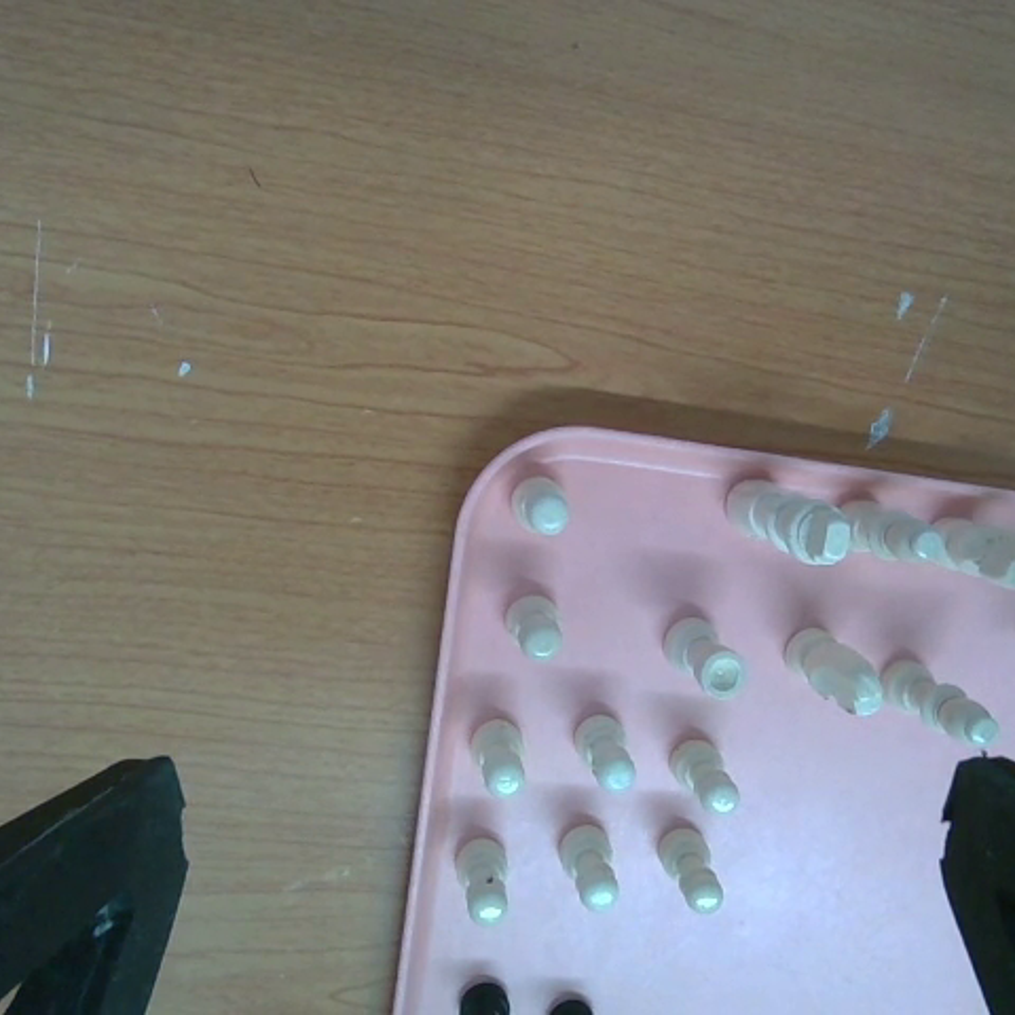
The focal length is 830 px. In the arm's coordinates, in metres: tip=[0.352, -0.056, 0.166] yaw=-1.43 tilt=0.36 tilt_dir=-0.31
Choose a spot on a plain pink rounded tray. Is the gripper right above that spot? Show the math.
Plain pink rounded tray: at (832, 920)
Where the gripper would land: (481, 573)
Error right in the image: about 0.116 m
Error up in the image: about -0.121 m
Image right, in the arm's axes = (cos(yaw), sin(yaw)) = (cos(-1.43), sin(-1.43)) = (0.140, -0.990)
Image up, in the arm's axes = (-sin(yaw), cos(yaw)) = (0.990, 0.140)
Move = error right * image right + error up * image up = 0.116 * (0.140, -0.990) + (-0.121) * (0.990, 0.140) = (-0.104, -0.132) m
New position = tip + move = (0.352, -0.056) + (-0.104, -0.132) = (0.248, -0.188) m
Length of the move = sqrt((-0.104)^2 + (-0.132)^2) = 0.168 m
Lined up (within 0.02 m)? 0.168 >= 0.02, so no
